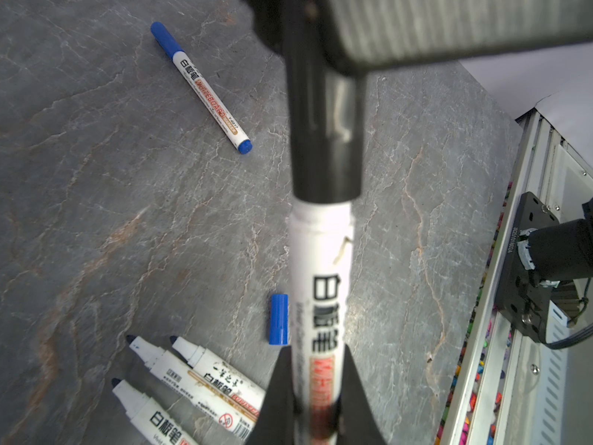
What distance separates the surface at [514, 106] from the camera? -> 457 mm.
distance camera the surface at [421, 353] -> 232 mm.
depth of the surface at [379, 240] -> 254 mm.
